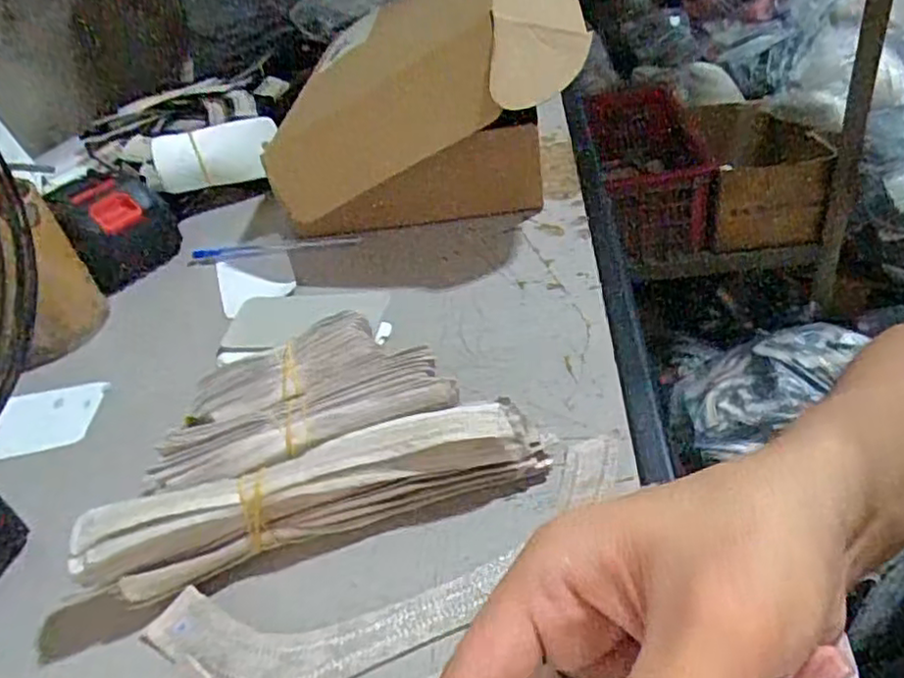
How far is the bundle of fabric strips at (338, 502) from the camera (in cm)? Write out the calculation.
Endpoints: (69, 572), (538, 432)
Real size ~ 22.5 cm
Size in pixels = sqrt((538 - 69)**2 + (572 - 432)**2) = 489 px
Focal length ~ 670 px
Distance = focal length * real size / size in pixels = 670 * 22.5 / 489 = 30.8 cm
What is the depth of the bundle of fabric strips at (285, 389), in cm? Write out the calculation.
Endpoints: (150, 478), (452, 379)
Real size ~ 17.0 cm
Size in pixels = sqrt((452 - 150)**2 + (478 - 379)**2) = 318 px
Distance = focal length * real size / size in pixels = 670 * 17.0 / 318 = 35.8 cm
